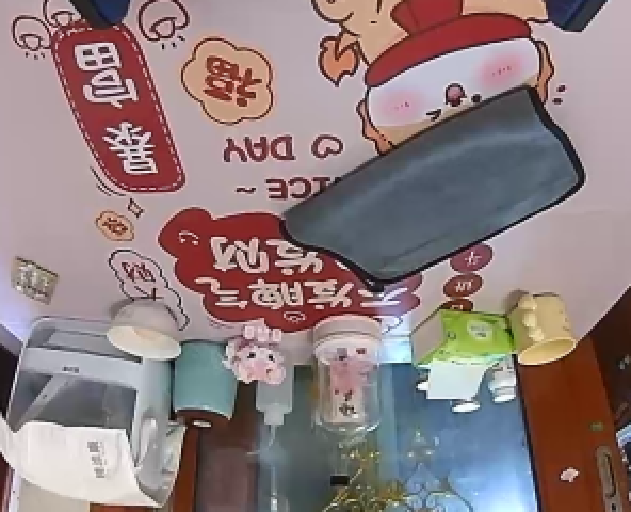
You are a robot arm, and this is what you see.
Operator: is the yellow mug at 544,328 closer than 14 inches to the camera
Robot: no
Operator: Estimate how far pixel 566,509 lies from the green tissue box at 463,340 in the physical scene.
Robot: around 16 inches
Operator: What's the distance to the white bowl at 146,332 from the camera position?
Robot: around 29 inches
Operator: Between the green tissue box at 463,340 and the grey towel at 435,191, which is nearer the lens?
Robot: the grey towel
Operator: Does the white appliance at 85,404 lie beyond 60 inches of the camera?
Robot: no
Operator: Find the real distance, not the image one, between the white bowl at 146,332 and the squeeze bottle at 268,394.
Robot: around 9 inches
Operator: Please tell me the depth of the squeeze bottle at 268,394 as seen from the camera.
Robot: around 32 inches
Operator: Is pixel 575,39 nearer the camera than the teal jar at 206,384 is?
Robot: yes
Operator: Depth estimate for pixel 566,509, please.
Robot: around 29 inches
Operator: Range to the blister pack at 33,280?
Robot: around 28 inches
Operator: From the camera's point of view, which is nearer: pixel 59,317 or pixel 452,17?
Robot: pixel 452,17
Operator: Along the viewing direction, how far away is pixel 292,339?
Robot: around 32 inches
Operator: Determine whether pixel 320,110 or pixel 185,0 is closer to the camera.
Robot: pixel 185,0
